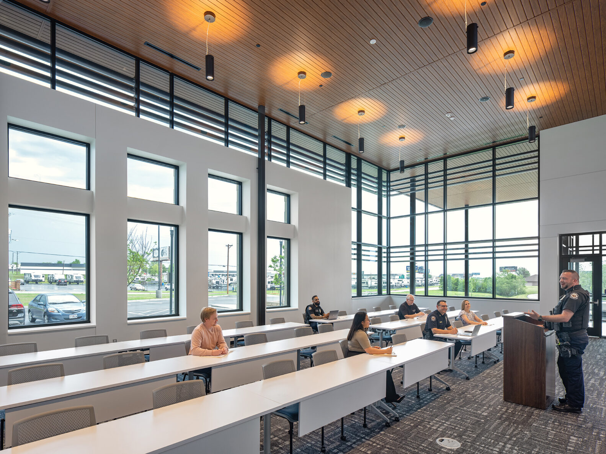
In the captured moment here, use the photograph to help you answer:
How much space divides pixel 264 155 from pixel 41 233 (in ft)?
16.6

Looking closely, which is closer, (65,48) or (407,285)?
(65,48)

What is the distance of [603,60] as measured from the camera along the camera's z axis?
700 cm

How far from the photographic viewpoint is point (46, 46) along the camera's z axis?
6492 mm

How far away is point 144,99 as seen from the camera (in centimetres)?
777

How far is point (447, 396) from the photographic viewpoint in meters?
5.20

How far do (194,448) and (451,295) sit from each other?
12.1 meters

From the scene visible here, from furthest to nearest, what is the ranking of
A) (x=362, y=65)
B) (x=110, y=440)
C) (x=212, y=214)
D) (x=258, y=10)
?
(x=212, y=214) > (x=362, y=65) > (x=258, y=10) > (x=110, y=440)

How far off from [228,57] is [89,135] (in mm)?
2902

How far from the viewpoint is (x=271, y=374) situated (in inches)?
144

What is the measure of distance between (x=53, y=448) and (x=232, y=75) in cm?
726

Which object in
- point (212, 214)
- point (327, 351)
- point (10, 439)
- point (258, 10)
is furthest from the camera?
point (212, 214)

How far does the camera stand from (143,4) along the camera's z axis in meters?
5.75

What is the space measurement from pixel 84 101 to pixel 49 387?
5.26m

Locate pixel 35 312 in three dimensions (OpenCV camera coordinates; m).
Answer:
(-4.43, 1.42, 6.23)

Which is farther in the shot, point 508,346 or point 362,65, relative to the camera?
point 362,65

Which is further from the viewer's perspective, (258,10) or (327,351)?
(258,10)

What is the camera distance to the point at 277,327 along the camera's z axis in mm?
7199

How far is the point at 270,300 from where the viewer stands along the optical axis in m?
9.91

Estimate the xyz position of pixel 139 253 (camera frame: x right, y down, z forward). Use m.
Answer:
(-3.27, 0.54, 7.53)

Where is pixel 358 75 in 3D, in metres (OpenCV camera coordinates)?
(1.15, -3.10, 7.73)

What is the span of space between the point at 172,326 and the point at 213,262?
172 centimetres

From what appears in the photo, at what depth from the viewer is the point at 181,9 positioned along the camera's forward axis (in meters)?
5.81
